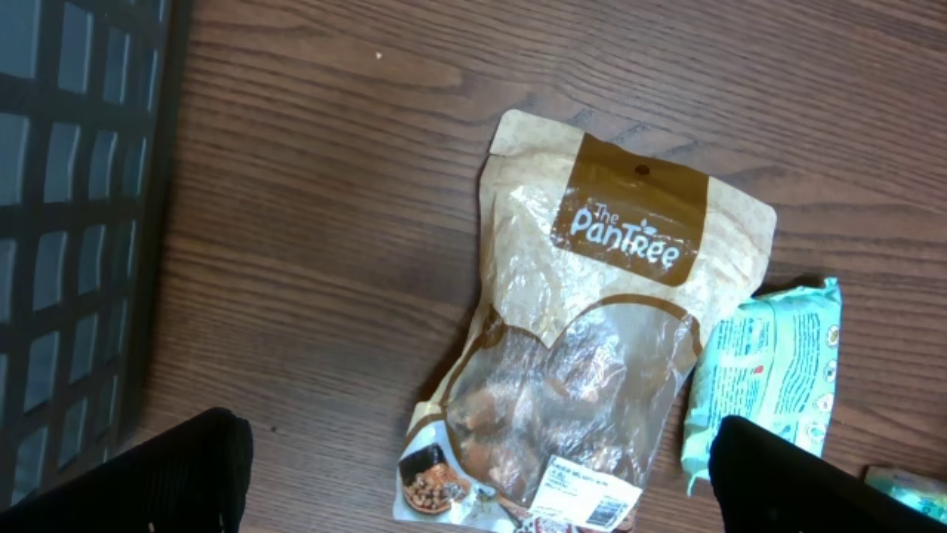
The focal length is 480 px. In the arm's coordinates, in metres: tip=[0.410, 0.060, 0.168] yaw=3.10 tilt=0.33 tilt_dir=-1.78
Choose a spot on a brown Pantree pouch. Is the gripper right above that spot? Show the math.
Brown Pantree pouch: at (626, 243)
Where the gripper would land: (454, 287)
Gap right in the image ~ 0.084 m
Gap up in the image ~ 0.028 m
Image right, in the arm's axes = (cos(yaw), sin(yaw)) = (cos(3.10), sin(3.10)) = (-0.999, 0.042)
Image up, in the arm's axes = (-sin(yaw), cos(yaw)) = (-0.042, -0.999)
Move = gap right * image right + gap up * image up = 0.084 * (-0.999, 0.042) + 0.028 * (-0.042, -0.999) = (-0.085, -0.024) m
Target = tip + move = (0.410, 0.060) + (-0.085, -0.024) = (0.325, 0.036) m
Length of the move = sqrt((-0.085)**2 + (-0.024)**2) = 0.088 m
Lined up (within 0.02 m)? 0.088 >= 0.02, so no
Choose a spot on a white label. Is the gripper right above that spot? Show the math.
White label: at (586, 498)
Where the gripper would land: (454, 287)
Gap right in the image ~ 0.069 m
Gap up in the image ~ -0.105 m
Image right, in the arm's axes = (cos(yaw), sin(yaw)) = (cos(3.10), sin(3.10)) = (-0.999, 0.042)
Image up, in the arm's axes = (-sin(yaw), cos(yaw)) = (-0.042, -0.999)
Move = gap right * image right + gap up * image up = 0.069 * (-0.999, 0.042) + (-0.105) * (-0.042, -0.999) = (-0.065, 0.108) m
Target = tip + move = (0.410, 0.060) + (-0.065, 0.108) = (0.345, 0.168) m
Length of the move = sqrt((-0.065)**2 + 0.108**2) = 0.126 m
Lined up (within 0.02 m)? 0.126 >= 0.02, so no
